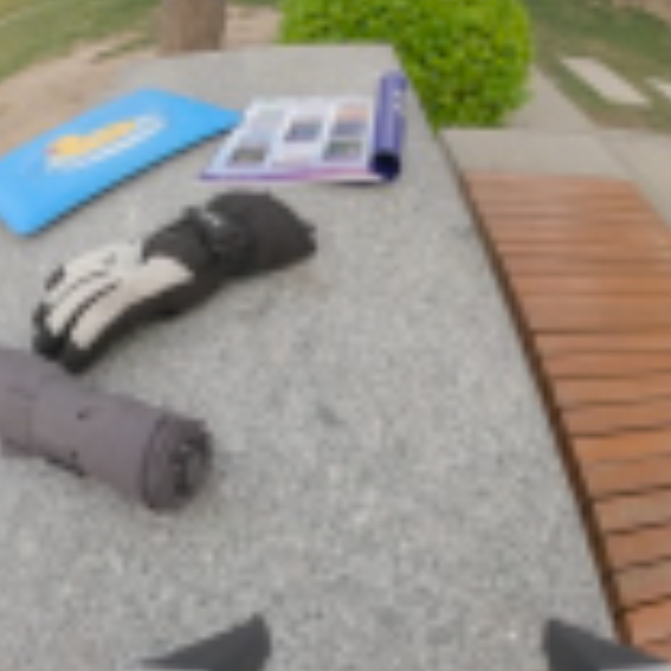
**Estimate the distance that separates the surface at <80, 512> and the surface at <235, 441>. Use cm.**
11.1 cm

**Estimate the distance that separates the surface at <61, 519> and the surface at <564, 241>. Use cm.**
110.0 cm

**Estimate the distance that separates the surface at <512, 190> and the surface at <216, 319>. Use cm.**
106.0 cm

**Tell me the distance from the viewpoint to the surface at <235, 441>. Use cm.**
35.3 cm

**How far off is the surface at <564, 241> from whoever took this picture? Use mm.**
1130 mm

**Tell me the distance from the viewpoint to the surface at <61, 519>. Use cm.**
31.0 cm

